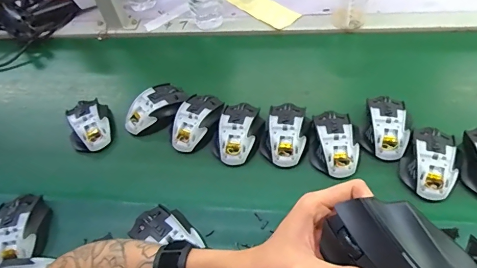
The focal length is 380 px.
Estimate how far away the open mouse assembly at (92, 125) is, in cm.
66.5
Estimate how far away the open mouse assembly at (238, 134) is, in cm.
61.4
